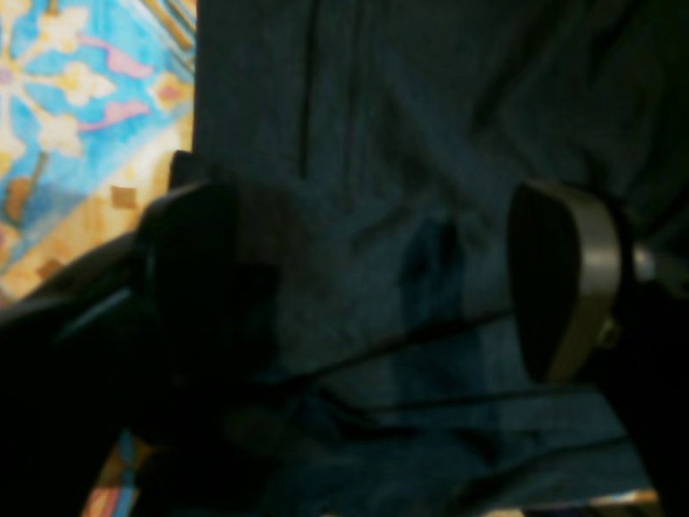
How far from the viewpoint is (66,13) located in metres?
0.157

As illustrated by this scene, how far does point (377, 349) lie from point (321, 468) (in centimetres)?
4.3

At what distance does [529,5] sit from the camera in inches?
6.39

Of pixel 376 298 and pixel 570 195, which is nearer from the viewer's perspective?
pixel 570 195

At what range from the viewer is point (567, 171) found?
0.550 feet

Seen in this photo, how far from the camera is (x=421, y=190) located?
0.165 metres

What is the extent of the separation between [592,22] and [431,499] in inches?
7.24

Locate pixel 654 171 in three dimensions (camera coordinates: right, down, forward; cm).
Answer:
(11.9, -3.3, 17.0)

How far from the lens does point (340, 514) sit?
171mm

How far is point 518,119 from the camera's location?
0.165m

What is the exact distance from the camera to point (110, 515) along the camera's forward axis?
0.534ft

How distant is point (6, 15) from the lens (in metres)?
0.155

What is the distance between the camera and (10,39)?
0.512 feet

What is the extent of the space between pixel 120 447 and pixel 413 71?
0.507 feet

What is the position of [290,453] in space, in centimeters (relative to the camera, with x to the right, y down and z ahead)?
(-1.7, 6.3, 15.7)

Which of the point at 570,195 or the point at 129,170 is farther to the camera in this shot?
the point at 129,170

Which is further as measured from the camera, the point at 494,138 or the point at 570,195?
the point at 494,138

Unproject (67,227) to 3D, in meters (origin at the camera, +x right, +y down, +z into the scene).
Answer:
(-0.089, -0.010, 0.162)

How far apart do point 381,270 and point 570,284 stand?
93 millimetres

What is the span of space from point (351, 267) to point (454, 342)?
0.144 ft

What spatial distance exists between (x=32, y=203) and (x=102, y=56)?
5.2 centimetres
